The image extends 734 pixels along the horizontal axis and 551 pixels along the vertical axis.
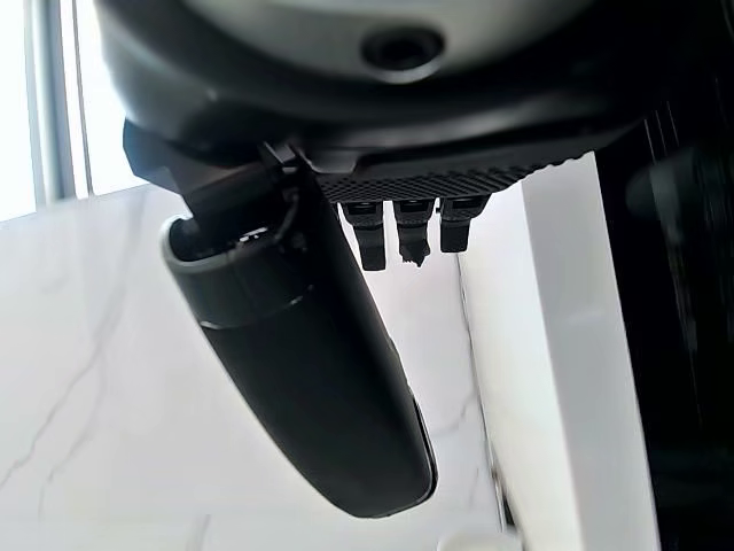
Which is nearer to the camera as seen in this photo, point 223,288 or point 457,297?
point 223,288

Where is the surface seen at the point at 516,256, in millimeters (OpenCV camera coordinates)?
(102, -22, 234)

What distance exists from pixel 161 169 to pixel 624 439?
0.232 meters

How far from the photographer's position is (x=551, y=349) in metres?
0.196

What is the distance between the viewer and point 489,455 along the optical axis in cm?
64.2

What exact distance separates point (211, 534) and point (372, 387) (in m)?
0.934

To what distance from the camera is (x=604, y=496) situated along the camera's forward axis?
0.185 metres

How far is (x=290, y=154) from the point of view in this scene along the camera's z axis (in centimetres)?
5.7

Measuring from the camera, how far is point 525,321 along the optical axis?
236 mm

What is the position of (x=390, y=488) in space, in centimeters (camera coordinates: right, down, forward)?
(0.7, 5.3, 9.1)

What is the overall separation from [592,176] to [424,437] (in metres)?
0.174

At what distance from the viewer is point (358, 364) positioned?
73mm

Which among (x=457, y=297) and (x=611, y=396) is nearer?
(x=611, y=396)

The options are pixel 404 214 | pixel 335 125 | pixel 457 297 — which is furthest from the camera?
pixel 457 297

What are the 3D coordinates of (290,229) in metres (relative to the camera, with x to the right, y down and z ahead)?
(-0.013, -0.010, 0.061)

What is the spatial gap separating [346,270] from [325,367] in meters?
0.020

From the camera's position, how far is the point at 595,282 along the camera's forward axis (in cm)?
18.7

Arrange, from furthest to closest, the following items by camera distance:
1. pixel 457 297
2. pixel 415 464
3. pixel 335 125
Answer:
pixel 457 297 > pixel 415 464 > pixel 335 125

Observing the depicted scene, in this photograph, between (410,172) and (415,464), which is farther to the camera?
(415,464)

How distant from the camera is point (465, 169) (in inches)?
2.48

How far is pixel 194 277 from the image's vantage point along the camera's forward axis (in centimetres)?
6.0

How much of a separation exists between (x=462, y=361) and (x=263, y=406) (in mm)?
627

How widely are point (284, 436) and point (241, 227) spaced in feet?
0.157
